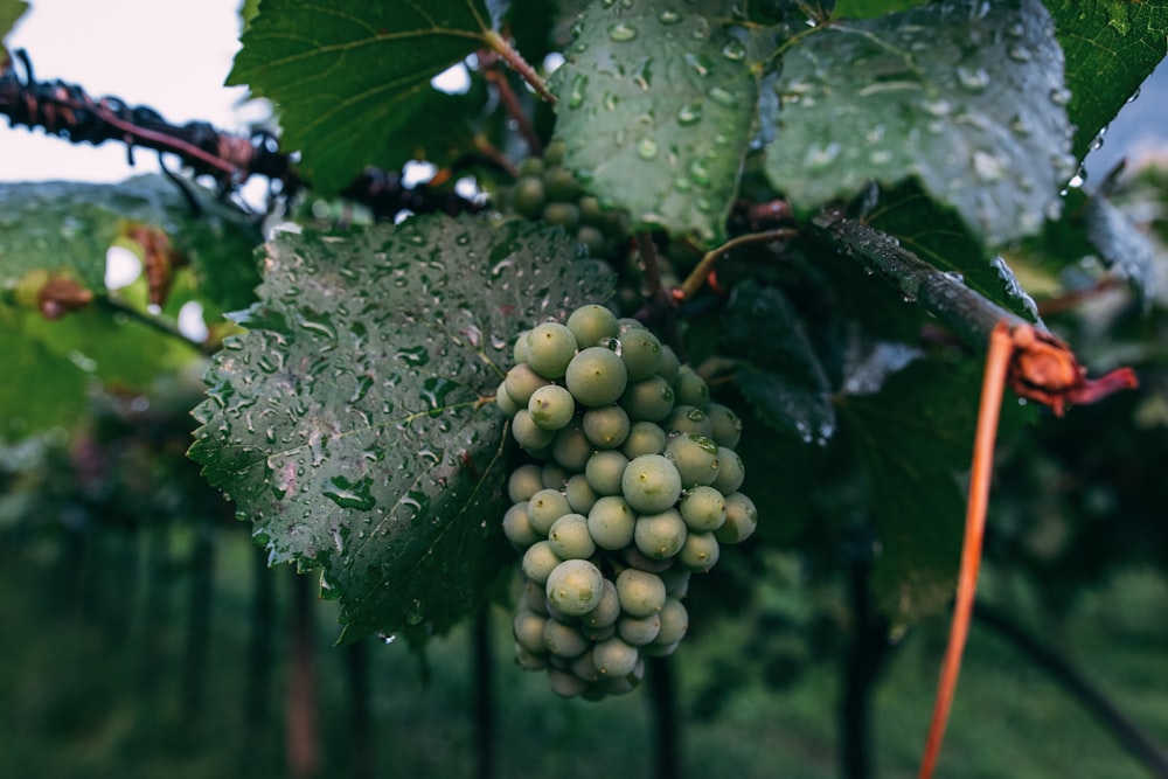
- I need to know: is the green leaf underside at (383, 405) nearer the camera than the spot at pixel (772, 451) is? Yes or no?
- Yes.
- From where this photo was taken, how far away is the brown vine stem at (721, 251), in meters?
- 0.299 m.
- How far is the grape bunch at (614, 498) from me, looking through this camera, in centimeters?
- 26.6 cm.
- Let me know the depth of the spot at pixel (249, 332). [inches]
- 10.8 in.
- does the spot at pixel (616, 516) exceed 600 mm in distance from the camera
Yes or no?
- No.
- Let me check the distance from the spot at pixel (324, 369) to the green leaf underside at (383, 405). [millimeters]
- 19 mm.
